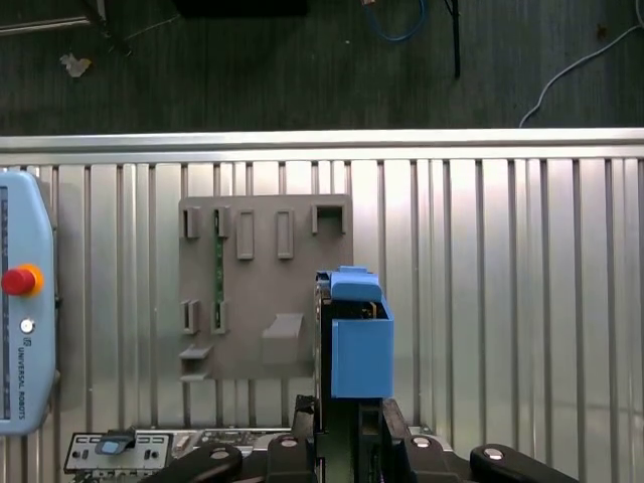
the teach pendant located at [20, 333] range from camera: 436 mm
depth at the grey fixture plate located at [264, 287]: 470 mm
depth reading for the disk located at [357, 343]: 124 mm
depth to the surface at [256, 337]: 471 mm
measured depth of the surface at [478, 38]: 1316 mm
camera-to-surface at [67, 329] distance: 480 mm
